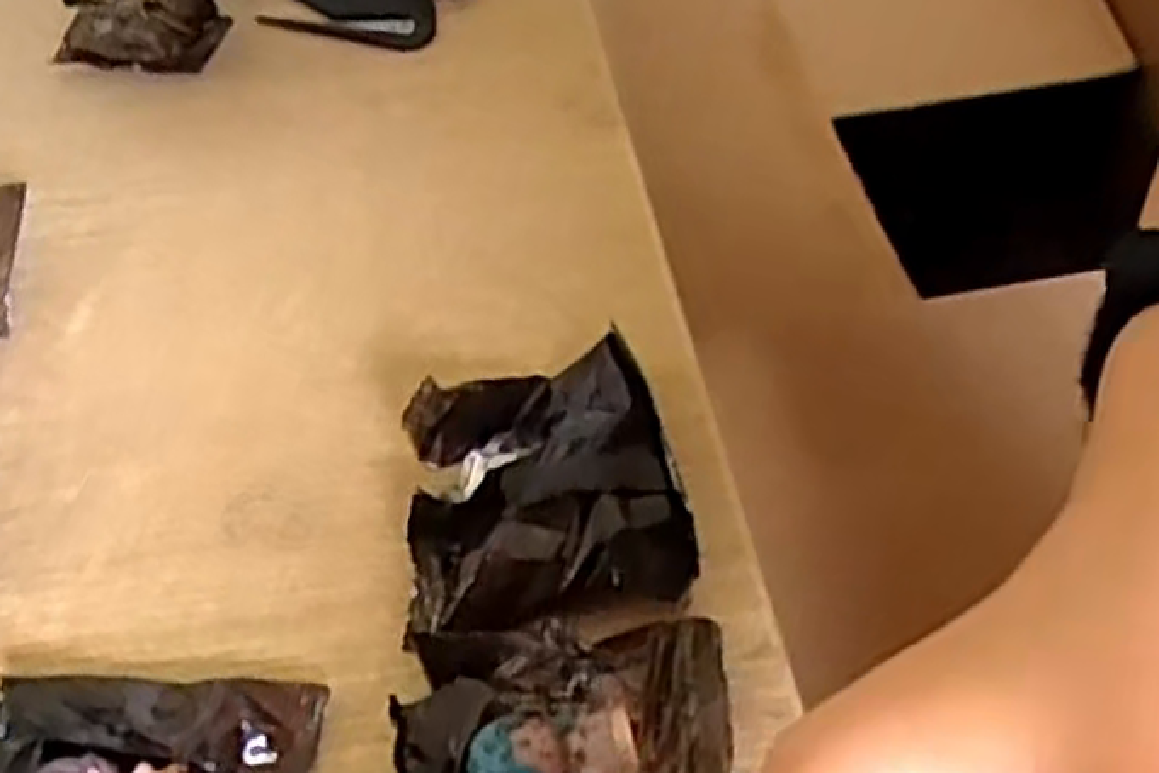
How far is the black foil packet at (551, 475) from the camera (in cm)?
36.6
